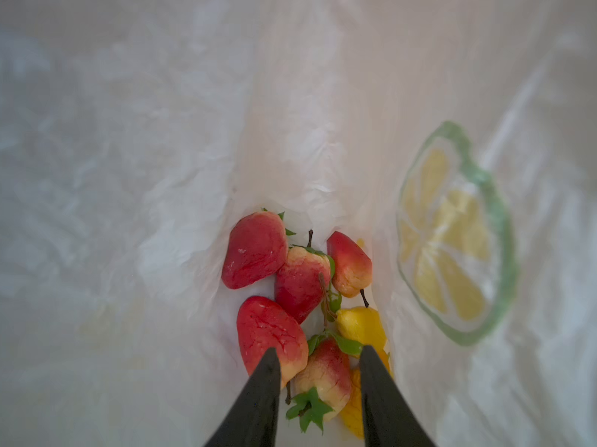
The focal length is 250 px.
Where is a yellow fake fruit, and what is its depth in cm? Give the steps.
Location: (358, 320)
Endpoints: (356, 340), (371, 308)
Apparent size = √((371 - 356)² + (340 - 308)²) = 35 px
Physical size ≈ 3.6 cm
Depth = focal length · physical size / apparent size = 250 · 3.6 / 35 = 25.7 cm
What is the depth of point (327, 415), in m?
0.218
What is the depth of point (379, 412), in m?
0.066
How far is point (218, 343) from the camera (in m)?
0.212
